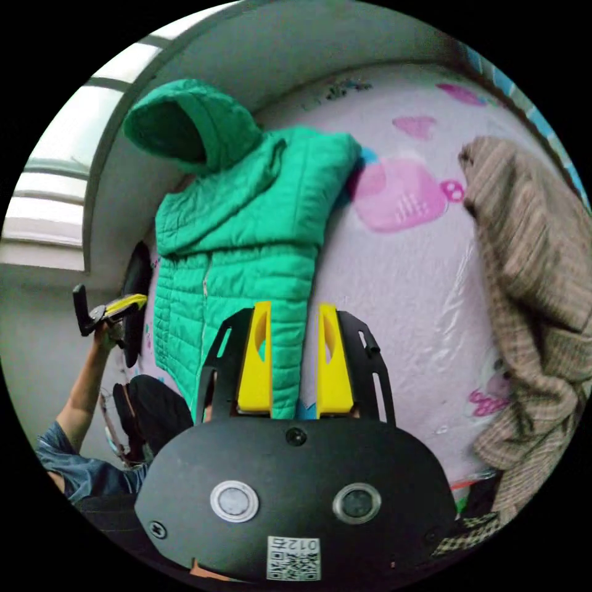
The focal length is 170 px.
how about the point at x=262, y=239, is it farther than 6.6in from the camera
Yes.
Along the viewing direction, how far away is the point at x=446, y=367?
Looks like 14.7cm.
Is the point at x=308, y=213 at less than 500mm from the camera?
Yes.
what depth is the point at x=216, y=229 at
Roughly 28.5cm from the viewpoint.
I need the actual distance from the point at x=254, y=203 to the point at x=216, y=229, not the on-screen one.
Around 9.2cm, point to point.
